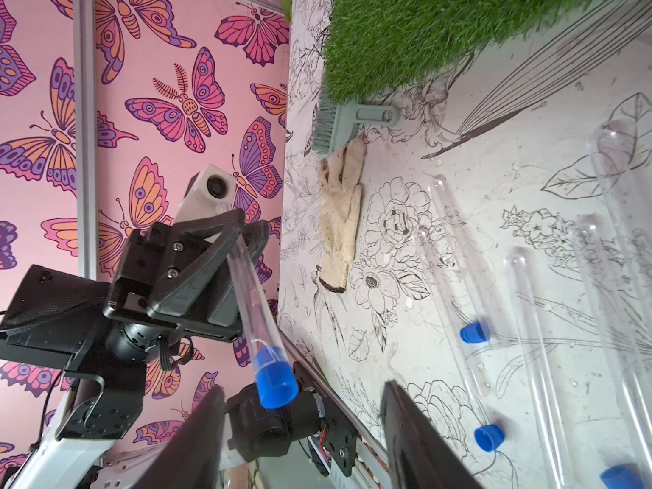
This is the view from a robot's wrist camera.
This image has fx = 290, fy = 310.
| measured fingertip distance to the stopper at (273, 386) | 24 mm |
